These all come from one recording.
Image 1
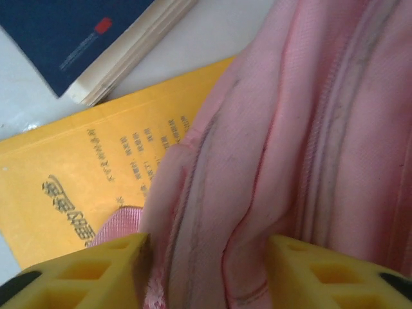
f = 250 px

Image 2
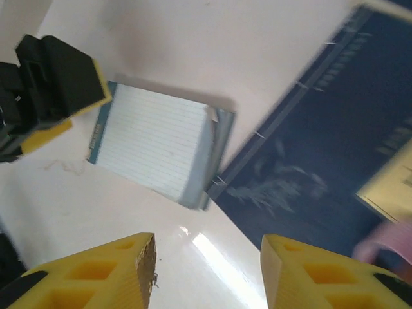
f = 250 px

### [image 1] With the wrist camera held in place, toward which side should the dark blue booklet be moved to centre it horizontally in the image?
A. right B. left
A

